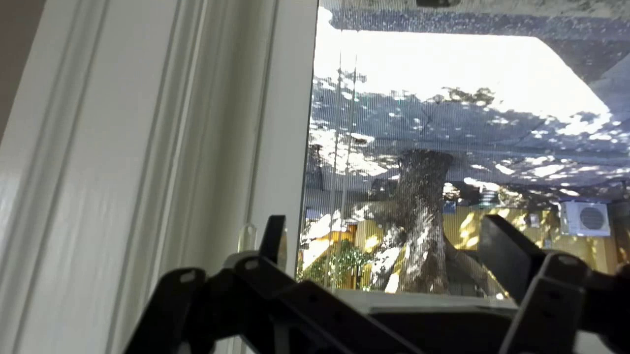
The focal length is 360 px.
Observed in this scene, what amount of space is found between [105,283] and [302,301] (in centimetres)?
15.5

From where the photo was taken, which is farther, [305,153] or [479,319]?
[305,153]

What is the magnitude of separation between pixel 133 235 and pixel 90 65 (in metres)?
0.113

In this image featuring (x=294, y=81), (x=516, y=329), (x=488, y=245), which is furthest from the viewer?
(x=294, y=81)

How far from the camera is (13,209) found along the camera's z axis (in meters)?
0.197

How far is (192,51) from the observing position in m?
0.242

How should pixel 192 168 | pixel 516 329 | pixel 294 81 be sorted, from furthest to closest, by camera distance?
pixel 294 81
pixel 192 168
pixel 516 329

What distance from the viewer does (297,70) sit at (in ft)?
0.928

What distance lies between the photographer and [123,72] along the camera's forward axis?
8.95 inches

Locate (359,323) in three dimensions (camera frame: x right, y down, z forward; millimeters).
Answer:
(9, 33, 82)

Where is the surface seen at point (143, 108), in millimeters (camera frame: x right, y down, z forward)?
(-107, -44, 222)

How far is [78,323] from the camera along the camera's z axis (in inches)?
7.48

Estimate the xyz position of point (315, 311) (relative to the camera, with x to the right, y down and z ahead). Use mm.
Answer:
(0, 32, 87)

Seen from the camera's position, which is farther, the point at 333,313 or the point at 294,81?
the point at 294,81

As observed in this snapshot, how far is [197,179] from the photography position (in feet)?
0.762

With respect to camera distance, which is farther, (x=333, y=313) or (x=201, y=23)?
(x=201, y=23)

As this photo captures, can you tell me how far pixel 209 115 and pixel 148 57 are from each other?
0.051 metres

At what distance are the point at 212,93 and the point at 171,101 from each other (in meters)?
0.032

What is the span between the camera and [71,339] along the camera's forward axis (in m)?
0.188

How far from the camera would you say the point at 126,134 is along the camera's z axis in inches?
8.52

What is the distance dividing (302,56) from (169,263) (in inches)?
7.15

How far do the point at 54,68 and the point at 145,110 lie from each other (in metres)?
0.057

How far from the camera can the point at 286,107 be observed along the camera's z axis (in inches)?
10.73
